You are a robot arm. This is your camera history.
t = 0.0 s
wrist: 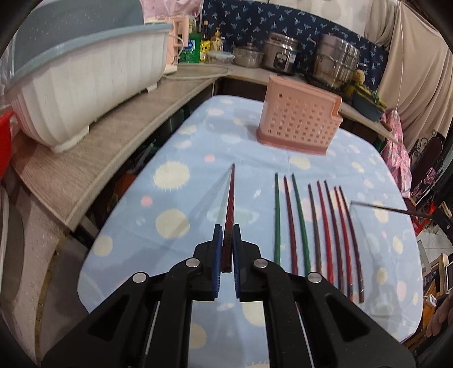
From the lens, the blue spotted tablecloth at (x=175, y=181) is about 10.9 inches away.
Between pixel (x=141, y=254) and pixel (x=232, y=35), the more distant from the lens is pixel (x=232, y=35).
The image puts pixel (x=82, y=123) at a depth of 8.3 inches.
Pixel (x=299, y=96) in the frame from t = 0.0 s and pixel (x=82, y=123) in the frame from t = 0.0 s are 15.7 inches apart.
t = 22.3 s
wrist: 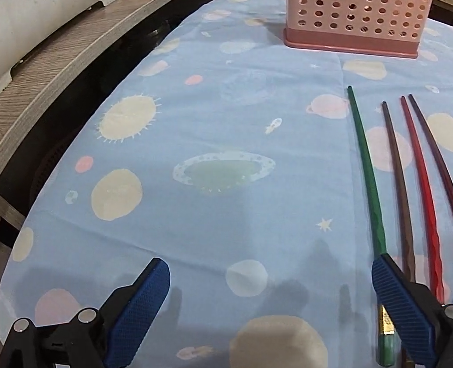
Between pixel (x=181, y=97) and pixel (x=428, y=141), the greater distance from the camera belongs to pixel (x=181, y=97).
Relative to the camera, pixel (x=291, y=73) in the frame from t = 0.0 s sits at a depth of 34.6 inches.
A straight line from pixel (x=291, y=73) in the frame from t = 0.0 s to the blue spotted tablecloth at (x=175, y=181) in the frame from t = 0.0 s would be 40.7 inches long.
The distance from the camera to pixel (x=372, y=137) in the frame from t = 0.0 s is 29.9 inches.
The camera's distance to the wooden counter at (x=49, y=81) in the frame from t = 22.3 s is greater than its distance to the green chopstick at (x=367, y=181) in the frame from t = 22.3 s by 1.5 inches.
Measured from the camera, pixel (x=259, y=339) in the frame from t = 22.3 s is 5.1 inches away.
